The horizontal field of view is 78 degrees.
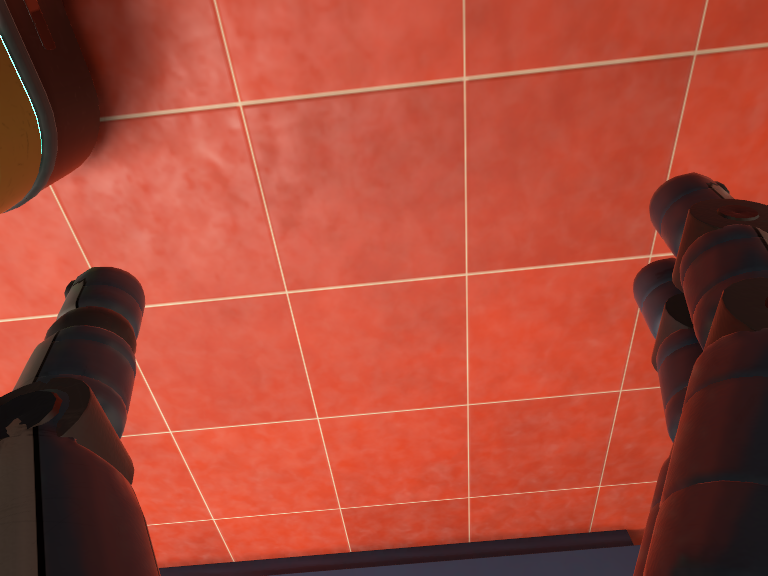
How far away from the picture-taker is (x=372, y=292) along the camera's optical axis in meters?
0.881

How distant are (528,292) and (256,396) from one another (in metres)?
0.595

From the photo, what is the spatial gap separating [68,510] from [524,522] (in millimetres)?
1418

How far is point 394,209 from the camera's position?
0.796m

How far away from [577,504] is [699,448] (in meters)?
1.391

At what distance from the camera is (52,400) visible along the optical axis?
79 mm

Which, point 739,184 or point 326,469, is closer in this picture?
point 739,184

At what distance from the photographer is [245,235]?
81.4 centimetres

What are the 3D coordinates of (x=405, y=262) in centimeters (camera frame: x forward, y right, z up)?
(85.0, 3.8, 4.5)

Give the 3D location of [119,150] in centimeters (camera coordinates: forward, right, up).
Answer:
(73.3, -40.6, 21.1)

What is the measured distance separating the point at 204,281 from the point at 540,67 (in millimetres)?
650

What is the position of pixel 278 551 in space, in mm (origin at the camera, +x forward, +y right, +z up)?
(1319, -291, -728)

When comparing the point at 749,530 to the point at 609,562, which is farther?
the point at 609,562

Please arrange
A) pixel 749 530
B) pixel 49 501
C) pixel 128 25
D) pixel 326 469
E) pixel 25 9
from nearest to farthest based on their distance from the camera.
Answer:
pixel 749 530 < pixel 49 501 < pixel 25 9 < pixel 128 25 < pixel 326 469

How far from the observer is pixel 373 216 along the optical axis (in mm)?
802

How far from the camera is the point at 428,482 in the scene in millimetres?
1178

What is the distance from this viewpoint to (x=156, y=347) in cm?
93.5

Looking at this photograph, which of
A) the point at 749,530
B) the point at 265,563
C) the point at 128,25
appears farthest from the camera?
the point at 265,563

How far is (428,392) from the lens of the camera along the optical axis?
101.8 centimetres

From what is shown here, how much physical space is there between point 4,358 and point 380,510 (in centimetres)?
90.5

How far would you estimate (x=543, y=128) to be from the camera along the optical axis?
2.403 ft

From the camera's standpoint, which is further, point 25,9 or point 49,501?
point 25,9

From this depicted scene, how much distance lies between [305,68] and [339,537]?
1.161 m
